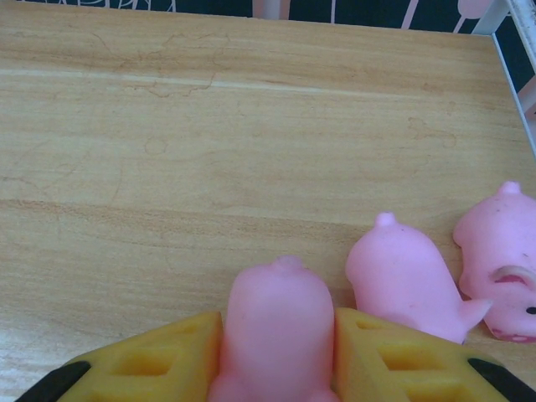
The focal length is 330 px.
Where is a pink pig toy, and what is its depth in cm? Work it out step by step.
Position in the image: (276, 358)
Opposite edges: (225, 328), (333, 328)
Span in the image = 333 - 225 = 108 px
True span: about 2.7 cm
Depth = focal length * true span / span in the image = 330 * 2.7 / 108 = 8.3 cm
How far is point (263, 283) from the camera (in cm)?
8.4
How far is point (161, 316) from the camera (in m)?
0.112
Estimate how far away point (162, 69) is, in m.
0.164
